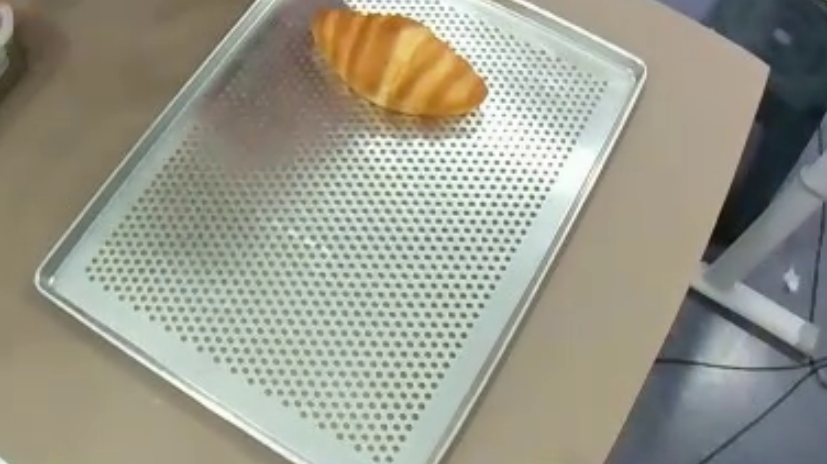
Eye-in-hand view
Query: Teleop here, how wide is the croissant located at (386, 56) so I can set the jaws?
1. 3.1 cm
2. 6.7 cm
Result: 2.
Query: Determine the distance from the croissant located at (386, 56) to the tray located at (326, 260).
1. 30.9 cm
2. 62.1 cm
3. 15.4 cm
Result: 3.
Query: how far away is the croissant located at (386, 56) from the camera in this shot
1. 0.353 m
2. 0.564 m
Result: 2.
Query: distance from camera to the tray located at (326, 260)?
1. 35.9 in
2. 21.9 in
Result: 2.
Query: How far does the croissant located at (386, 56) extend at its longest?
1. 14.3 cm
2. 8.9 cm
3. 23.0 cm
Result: 1.
